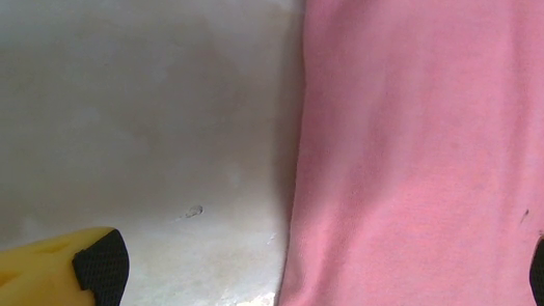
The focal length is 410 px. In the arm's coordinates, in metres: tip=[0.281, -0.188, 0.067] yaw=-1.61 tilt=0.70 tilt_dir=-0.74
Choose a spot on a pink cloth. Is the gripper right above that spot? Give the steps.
Pink cloth: pixel (441, 145)
Going straight down, the gripper lands at: (253, 210)
Error right in the picture ≈ 0.084 m
Error up in the picture ≈ 0.021 m
Picture right, in the arm's axes = (cos(yaw), sin(yaw)) = (cos(-1.61), sin(-1.61)) = (-0.039, -0.999)
Picture up, in the arm's axes = (-sin(yaw), cos(yaw)) = (0.999, -0.039)
Move = error right · picture right + error up · picture up = 0.084 · (-0.039, -0.999) + 0.021 · (0.999, -0.039) = (0.018, -0.085) m
Goal = tip + move = (0.281, -0.188) + (0.018, -0.085) = (0.299, -0.273) m
Length of the move = √(0.018² + (-0.085)²) = 0.087 m
Lined up (within 0.02 m)? 0.087 ≥ 0.02, so no
